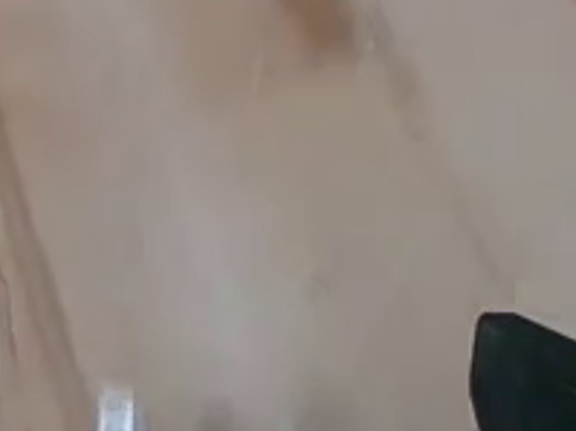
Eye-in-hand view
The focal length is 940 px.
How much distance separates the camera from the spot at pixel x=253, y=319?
Roughly 18.8 cm.
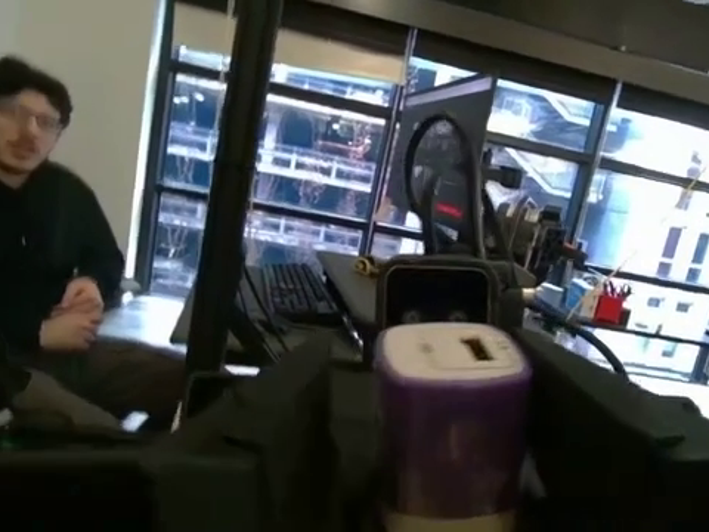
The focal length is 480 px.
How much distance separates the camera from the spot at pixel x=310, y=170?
Roughly 324.7 cm.
